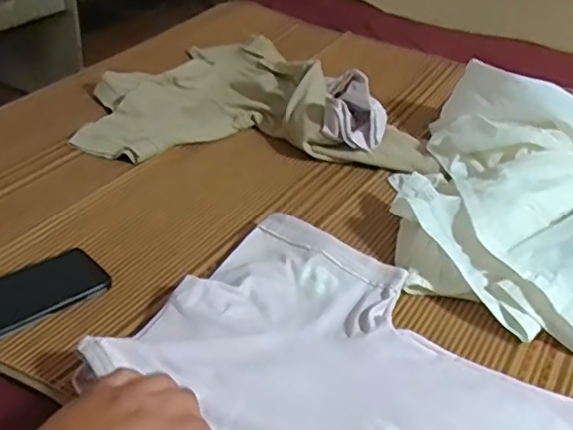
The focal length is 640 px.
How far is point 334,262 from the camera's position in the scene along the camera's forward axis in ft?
2.250

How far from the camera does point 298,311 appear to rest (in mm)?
633

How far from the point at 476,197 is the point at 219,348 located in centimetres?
34.4

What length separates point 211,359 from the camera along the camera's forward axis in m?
0.567

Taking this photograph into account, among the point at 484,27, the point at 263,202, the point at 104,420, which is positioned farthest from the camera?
the point at 484,27

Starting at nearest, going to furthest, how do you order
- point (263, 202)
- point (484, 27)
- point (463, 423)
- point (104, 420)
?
point (104, 420) → point (463, 423) → point (263, 202) → point (484, 27)

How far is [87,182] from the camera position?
0.807 metres

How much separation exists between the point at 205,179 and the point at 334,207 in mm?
177

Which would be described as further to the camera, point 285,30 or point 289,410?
point 285,30

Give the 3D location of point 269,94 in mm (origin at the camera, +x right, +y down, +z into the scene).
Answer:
(-27, -186, 974)

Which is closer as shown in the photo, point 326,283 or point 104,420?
point 104,420

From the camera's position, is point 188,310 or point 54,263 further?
point 54,263

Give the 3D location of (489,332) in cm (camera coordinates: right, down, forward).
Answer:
(20.1, 11.7, 64.0)

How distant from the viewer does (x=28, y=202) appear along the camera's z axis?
0.782 meters

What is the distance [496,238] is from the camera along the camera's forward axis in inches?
26.79

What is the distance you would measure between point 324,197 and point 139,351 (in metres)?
0.355

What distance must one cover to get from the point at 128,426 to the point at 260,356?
0.588ft

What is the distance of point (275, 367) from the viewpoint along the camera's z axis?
0.577m

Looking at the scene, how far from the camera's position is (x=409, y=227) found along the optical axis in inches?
29.42

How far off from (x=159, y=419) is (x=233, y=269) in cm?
25.1

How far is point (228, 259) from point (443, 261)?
0.777 ft

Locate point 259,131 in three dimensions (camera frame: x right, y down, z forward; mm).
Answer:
(-41, -124, 940)

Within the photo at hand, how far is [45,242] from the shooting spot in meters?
0.713
